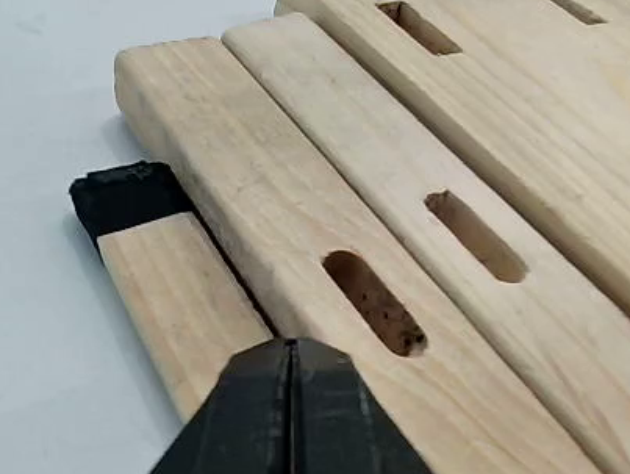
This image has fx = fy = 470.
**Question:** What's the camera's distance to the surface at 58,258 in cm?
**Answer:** The camera sees the surface at 58,258 at a depth of 11.9 cm.

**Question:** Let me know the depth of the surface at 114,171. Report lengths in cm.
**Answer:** The surface at 114,171 is at a depth of 13.2 cm.

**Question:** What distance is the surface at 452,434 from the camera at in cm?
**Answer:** The camera is separated from the surface at 452,434 by 8.4 cm.

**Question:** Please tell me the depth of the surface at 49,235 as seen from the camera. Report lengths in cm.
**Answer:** Measured from the camera, the surface at 49,235 is 12.4 cm away.

